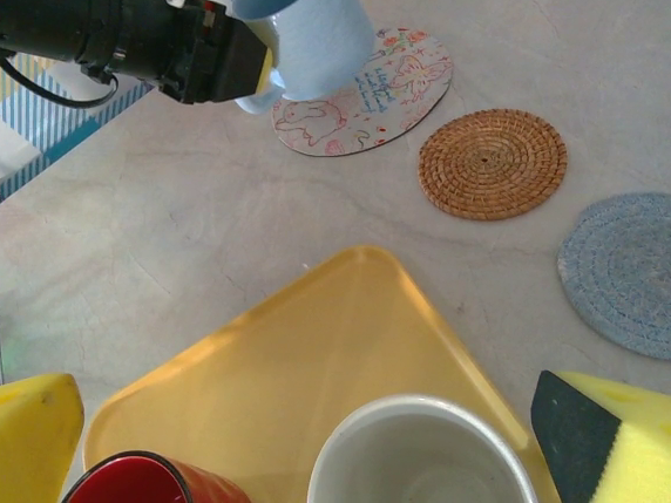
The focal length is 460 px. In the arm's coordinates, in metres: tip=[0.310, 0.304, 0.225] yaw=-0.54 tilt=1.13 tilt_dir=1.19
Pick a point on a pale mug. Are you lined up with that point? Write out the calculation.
Pale mug: at (418, 457)
Going straight down, the gripper lands at: (431, 502)
Gap right in the image ≈ -0.001 m
Gap up in the image ≈ 0.018 m
Image right, in the arm's axes = (cos(yaw), sin(yaw)) = (cos(-0.54), sin(-0.54)) = (0.858, -0.514)
Image up, in the arm's axes = (-sin(yaw), cos(yaw)) = (0.514, 0.858)
Move = gap right · image right + gap up · image up = -0.001 · (0.858, -0.514) + 0.018 · (0.514, 0.858) = (0.008, 0.016) m
New position = tip + move = (0.310, 0.304) + (0.008, 0.016) = (0.318, 0.320) m
Distance to move = √(0.008² + 0.016²) = 0.018 m
Lined up (within 0.02 m)? 0.018 < 0.02, so yes
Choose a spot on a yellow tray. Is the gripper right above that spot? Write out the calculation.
Yellow tray: at (318, 338)
Going straight down, the gripper lands at: (431, 502)
Gap right in the image ≈ -0.062 m
Gap up in the image ≈ 0.104 m
Image right, in the arm's axes = (cos(yaw), sin(yaw)) = (cos(-0.54), sin(-0.54)) = (0.858, -0.514)
Image up, in the arm's axes = (-sin(yaw), cos(yaw)) = (0.514, 0.858)
Move = gap right · image right + gap up · image up = -0.062 · (0.858, -0.514) + 0.104 · (0.514, 0.858) = (0.000, 0.121) m
New position = tip + move = (0.310, 0.304) + (0.000, 0.121) = (0.310, 0.425) m
Distance to move = √(0.000² + 0.121²) = 0.121 m
Lined up (within 0.02 m)? 0.121 ≥ 0.02, so no
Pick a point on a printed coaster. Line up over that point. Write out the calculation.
Printed coaster: at (388, 87)
Going straight down, the gripper lands at: (431, 502)
Gap right in the image ≈ 0.018 m (measured in the arm's xy plane; from this camera angle, the point appears left of the landing spot)
Gap up in the image ≈ 0.344 m
Image right, in the arm's axes = (cos(yaw), sin(yaw)) = (cos(-0.54), sin(-0.54)) = (0.858, -0.514)
Image up, in the arm's axes = (-sin(yaw), cos(yaw)) = (0.514, 0.858)
Move = gap right · image right + gap up · image up = 0.018 · (0.858, -0.514) + 0.344 · (0.514, 0.858) = (0.192, 0.286) m
New position = tip + move = (0.310, 0.304) + (0.192, 0.286) = (0.502, 0.590) m
Distance to move = √(0.192² + 0.286²) = 0.344 m
Lined up already (within 0.02 m)? 0.344 ≥ 0.02, so no
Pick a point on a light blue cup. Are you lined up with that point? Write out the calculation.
Light blue cup: at (304, 20)
Going straight down, the gripper lands at: (431, 502)
Gap right in the image ≈ -0.028 m
Gap up in the image ≈ 0.296 m
Image right, in the arm's axes = (cos(yaw), sin(yaw)) = (cos(-0.54), sin(-0.54)) = (0.858, -0.514)
Image up, in the arm's axes = (-sin(yaw), cos(yaw)) = (0.514, 0.858)
Move = gap right · image right + gap up · image up = -0.028 · (0.858, -0.514) + 0.296 · (0.514, 0.858) = (0.128, 0.268) m
New position = tip + move = (0.310, 0.304) + (0.128, 0.268) = (0.438, 0.572) m
Distance to move = √(0.128² + 0.268²) = 0.297 m
Lined up (within 0.02 m)? 0.297 ≥ 0.02, so no
